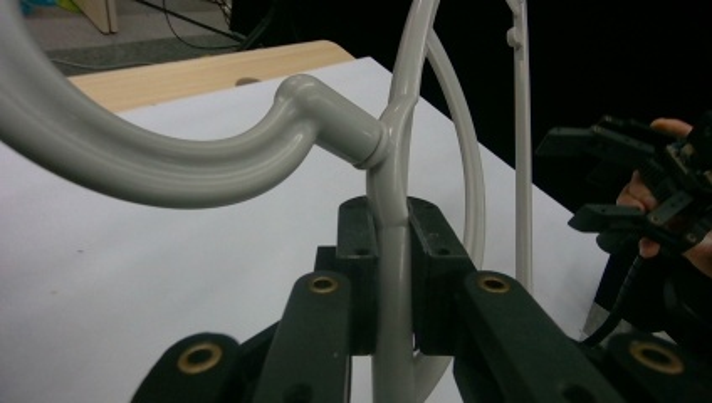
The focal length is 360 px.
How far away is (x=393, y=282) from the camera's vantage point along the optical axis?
0.271 ft

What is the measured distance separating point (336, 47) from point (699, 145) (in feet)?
1.83

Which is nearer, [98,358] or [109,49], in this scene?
[98,358]

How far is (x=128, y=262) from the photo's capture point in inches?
11.31

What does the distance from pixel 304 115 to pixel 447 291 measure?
4.6 centimetres

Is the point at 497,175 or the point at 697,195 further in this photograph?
the point at 497,175

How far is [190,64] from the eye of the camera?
19.44 inches

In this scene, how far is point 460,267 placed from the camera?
7.5 centimetres

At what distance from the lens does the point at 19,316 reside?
240 millimetres

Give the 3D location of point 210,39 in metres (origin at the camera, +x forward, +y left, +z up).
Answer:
(1.712, 0.678, 0.763)

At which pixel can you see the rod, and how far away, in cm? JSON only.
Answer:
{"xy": [392, 277], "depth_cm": 8.3}

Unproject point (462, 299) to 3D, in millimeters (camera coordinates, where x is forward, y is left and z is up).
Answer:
(69, -21, -19)

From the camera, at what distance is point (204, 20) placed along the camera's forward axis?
1.76m

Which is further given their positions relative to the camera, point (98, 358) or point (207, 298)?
point (207, 298)

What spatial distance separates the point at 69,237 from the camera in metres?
0.28

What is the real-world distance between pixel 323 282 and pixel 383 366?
0.081ft

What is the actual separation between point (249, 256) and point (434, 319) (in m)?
0.28

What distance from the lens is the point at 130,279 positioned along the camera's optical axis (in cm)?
27.9
